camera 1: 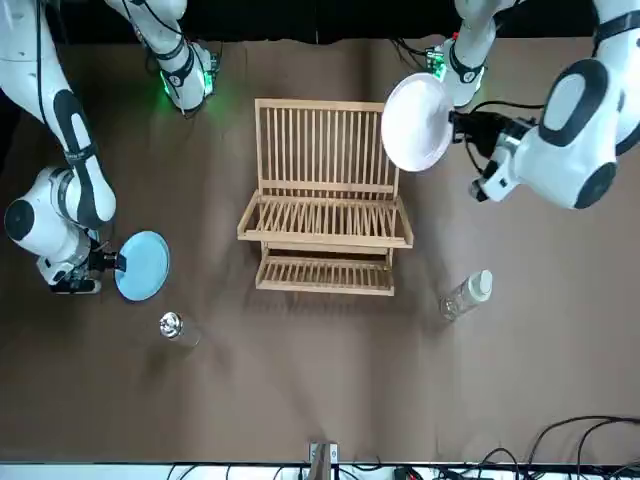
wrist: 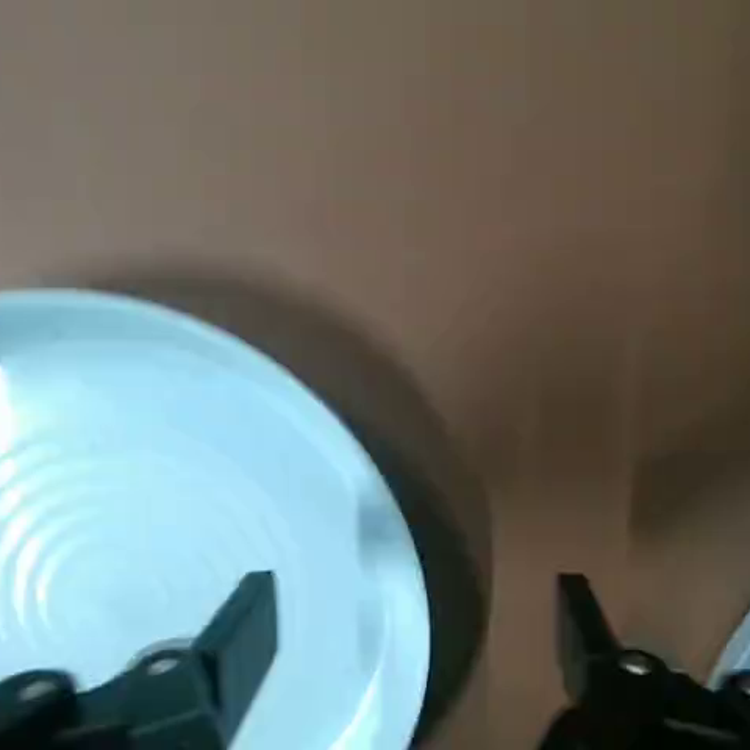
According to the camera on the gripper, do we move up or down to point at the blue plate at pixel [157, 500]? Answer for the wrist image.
up
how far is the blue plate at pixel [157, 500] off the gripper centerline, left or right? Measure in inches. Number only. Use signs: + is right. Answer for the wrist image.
-3
